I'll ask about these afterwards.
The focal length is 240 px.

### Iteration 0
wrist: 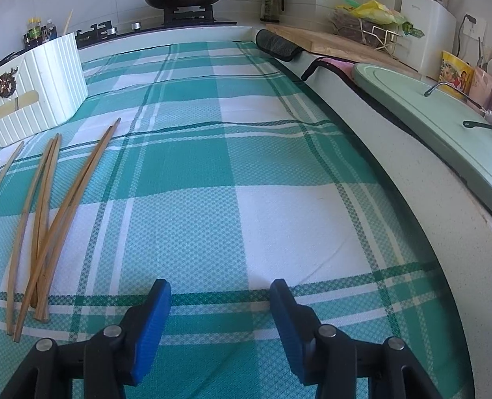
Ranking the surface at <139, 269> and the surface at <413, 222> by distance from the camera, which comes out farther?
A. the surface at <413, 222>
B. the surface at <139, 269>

A. the surface at <413, 222>


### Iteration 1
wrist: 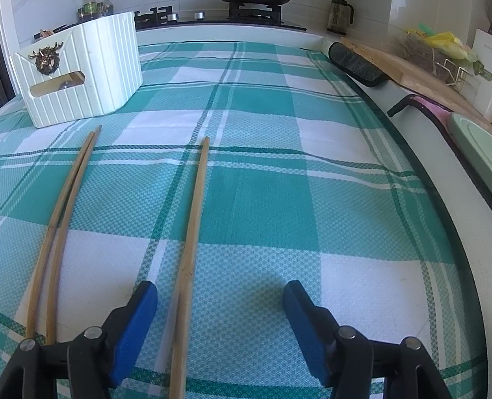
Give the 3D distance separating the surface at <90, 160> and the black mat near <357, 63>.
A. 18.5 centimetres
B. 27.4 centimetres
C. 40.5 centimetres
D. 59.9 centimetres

C. 40.5 centimetres

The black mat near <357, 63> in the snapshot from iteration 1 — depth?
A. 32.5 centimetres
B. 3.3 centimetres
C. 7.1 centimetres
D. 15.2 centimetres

A. 32.5 centimetres

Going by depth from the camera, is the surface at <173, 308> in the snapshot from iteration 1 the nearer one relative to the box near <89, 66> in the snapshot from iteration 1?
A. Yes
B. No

A. Yes

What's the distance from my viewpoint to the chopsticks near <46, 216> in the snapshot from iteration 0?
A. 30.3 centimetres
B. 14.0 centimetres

B. 14.0 centimetres

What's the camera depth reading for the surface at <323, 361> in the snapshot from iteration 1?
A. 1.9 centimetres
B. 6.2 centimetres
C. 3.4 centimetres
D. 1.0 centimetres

B. 6.2 centimetres

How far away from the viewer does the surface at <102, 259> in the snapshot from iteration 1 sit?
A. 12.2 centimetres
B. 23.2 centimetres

A. 12.2 centimetres

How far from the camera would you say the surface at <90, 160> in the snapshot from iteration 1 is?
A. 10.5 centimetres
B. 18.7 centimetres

B. 18.7 centimetres

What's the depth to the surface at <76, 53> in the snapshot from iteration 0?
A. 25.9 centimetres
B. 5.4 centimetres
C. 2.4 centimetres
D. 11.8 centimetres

A. 25.9 centimetres

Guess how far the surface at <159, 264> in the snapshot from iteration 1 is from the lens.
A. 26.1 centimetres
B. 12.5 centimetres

B. 12.5 centimetres

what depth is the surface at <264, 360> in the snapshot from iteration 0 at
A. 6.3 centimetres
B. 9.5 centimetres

B. 9.5 centimetres

